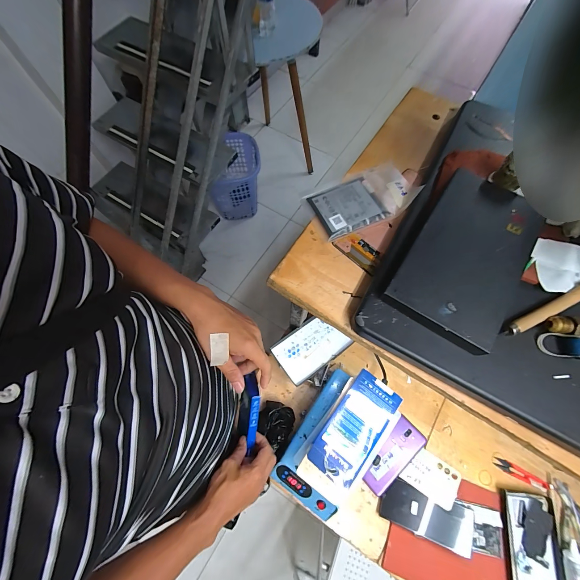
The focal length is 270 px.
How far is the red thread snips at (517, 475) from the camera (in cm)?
56.3
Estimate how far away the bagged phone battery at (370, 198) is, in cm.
32.6
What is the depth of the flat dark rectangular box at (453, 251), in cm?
26.2
